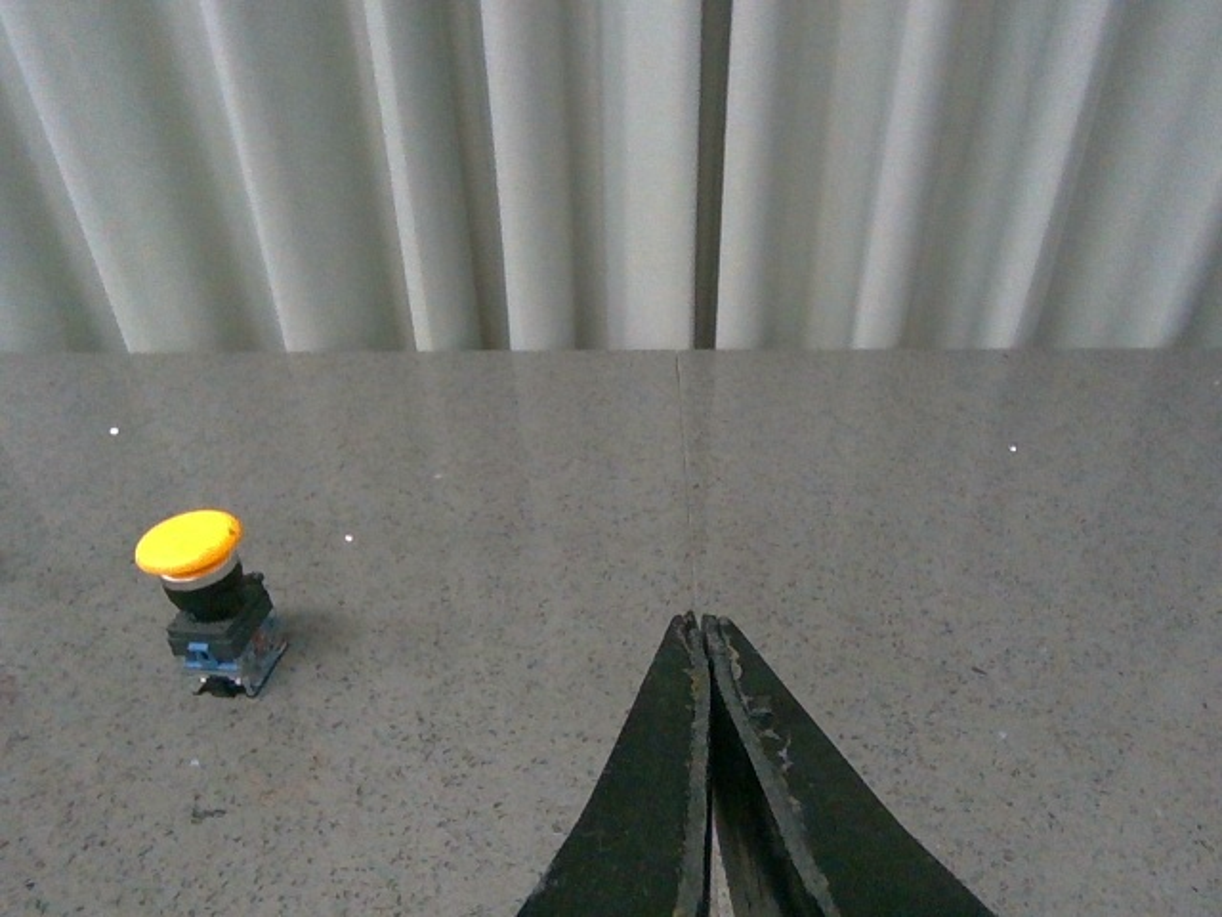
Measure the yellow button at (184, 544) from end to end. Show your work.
Physical size ≈ 3.9 cm
Edges: (138, 544), (237, 544)
Apparent size = 237 - 138 = 99 px
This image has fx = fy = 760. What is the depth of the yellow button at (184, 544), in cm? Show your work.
Depth = focal length · physical size / apparent size = 760 · 3.9 / 99 = 29.9 cm
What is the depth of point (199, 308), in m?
0.662
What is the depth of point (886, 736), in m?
0.310
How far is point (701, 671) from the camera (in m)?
0.084
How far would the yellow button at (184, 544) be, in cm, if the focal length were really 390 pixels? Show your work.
Depth = focal length · physical size / apparent size = 390 · 3.9 / 99 = 15.4 cm
